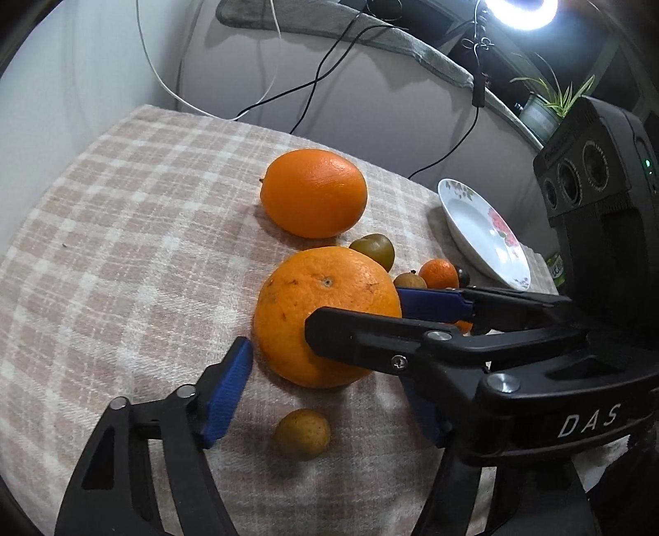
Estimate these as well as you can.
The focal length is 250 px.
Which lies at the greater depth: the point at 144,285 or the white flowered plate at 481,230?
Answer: The white flowered plate at 481,230
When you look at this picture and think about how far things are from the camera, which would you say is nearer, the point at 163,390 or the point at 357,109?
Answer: The point at 163,390
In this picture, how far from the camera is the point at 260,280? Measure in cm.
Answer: Around 15.3 cm
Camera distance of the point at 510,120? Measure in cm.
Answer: Around 32.5 cm
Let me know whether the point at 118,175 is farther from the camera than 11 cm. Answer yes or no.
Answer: Yes
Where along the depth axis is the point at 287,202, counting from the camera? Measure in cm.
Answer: Around 15.3 cm
